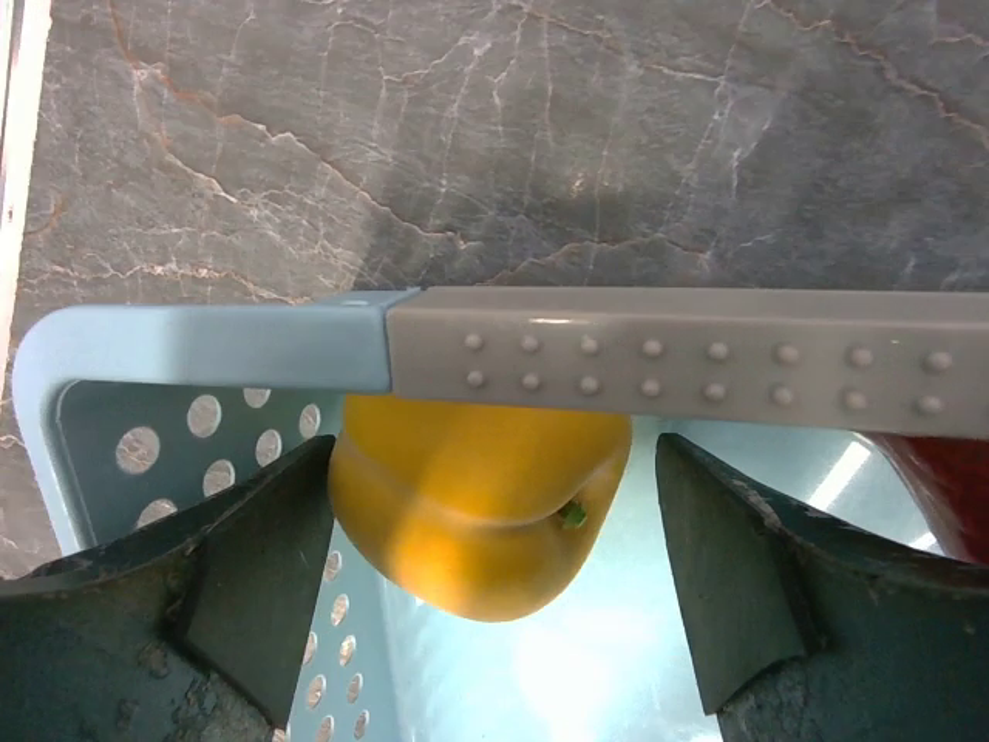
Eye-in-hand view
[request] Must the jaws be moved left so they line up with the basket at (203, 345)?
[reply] yes
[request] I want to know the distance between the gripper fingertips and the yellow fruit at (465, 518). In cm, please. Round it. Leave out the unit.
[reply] 4
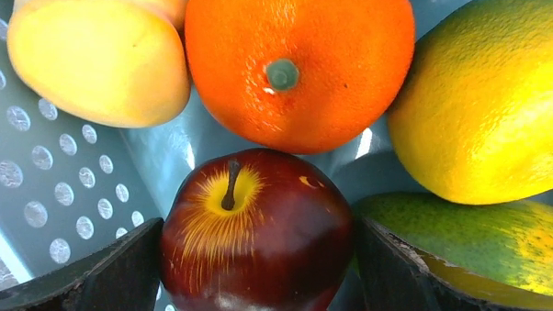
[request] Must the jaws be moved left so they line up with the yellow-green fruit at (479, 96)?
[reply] no
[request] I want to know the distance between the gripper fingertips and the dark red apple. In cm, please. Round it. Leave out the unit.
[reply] 4
